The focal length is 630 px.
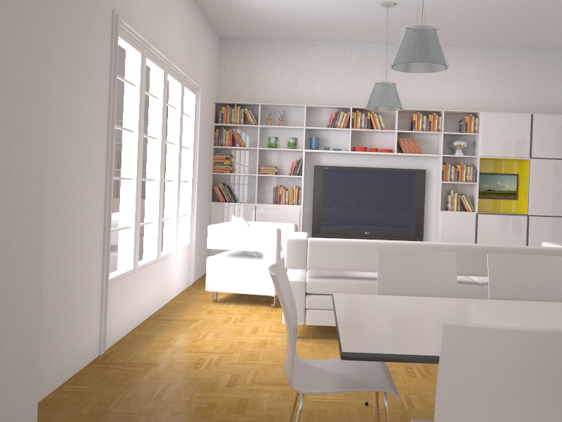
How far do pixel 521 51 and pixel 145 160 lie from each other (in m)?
6.24

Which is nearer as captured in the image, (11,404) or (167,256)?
(11,404)

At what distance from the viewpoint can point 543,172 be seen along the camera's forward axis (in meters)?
8.87

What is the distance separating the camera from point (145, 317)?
5.93m

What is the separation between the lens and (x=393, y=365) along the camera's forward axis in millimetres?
4615

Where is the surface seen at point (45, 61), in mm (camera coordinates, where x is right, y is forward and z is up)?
(-1159, 3116, 739)

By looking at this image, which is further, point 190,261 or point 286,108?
point 286,108

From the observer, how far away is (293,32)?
8.93 m

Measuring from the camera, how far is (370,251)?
526 centimetres

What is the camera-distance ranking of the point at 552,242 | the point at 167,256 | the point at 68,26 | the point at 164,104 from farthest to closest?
the point at 167,256, the point at 164,104, the point at 552,242, the point at 68,26

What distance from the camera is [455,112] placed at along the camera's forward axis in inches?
358

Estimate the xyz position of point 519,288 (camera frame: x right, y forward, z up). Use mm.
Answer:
(1420, 3689, -463)

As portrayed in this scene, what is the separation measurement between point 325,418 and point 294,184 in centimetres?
604

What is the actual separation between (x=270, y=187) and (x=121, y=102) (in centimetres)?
452

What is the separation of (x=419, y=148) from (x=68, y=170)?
6.13 m

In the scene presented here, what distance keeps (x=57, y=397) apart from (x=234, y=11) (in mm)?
5607

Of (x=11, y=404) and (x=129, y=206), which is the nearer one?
(x=11, y=404)

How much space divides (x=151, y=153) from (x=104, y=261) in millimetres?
1656

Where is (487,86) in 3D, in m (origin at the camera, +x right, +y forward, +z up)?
(3.12, 9.25, 1.87)

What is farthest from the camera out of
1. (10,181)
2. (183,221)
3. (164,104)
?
(183,221)

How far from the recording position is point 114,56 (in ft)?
15.2

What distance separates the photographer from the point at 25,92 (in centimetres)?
293

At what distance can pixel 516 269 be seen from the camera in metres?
3.72
